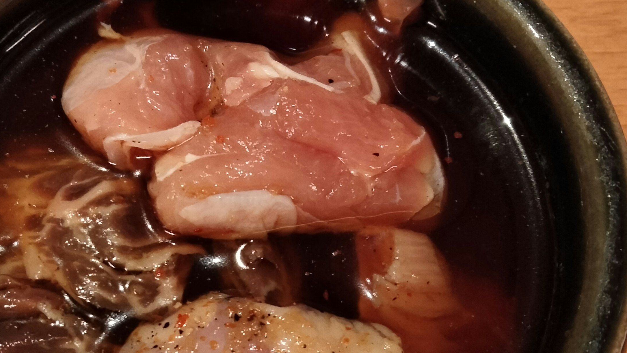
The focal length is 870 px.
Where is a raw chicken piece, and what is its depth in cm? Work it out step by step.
Position in the image: (259, 130)
Opposite edges: (63, 97), (439, 160)
Span in pixels = √((439 - 63)² + (160 - 97)²) = 381 px
Actual span ≈ 6.2 cm
Depth = focal length · actual span / span in pixels = 870 · 6.2 / 381 = 14.2 cm
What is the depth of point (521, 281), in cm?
13.9
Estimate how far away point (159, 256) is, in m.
0.138
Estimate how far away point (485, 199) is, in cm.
14.5
